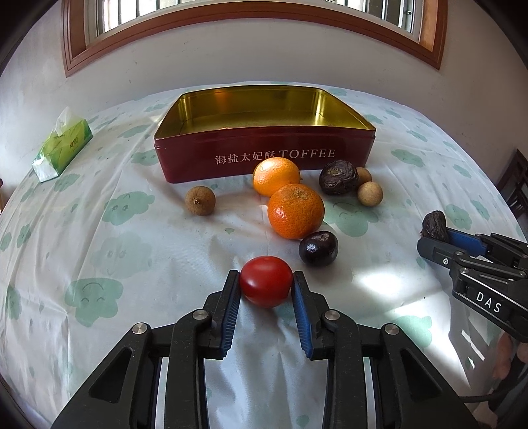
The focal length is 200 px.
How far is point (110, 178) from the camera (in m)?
0.200
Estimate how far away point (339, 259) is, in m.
0.143
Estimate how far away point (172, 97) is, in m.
0.403
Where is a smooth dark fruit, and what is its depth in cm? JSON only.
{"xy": [318, 248], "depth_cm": 12.8}
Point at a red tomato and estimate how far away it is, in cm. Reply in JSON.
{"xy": [266, 281], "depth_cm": 10.6}
